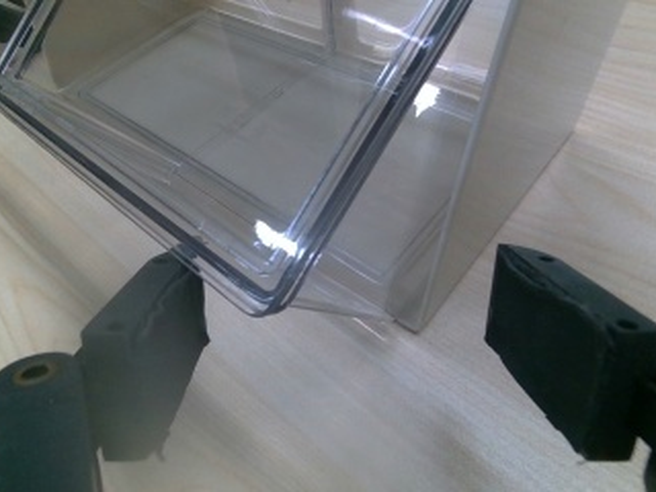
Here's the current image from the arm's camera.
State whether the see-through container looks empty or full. Empty
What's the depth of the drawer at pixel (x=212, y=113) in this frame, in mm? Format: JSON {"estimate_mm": 245}
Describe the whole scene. A clear plastic container with a tilted front part takes up the top of the view, with bright reflections on its edges. Two dark gripper fingers reach in from the lower left and right, over a light surface with a wood grain.
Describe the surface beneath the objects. It is a flat surface with a pale wood-grain look.
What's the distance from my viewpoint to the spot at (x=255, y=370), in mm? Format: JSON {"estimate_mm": 158}
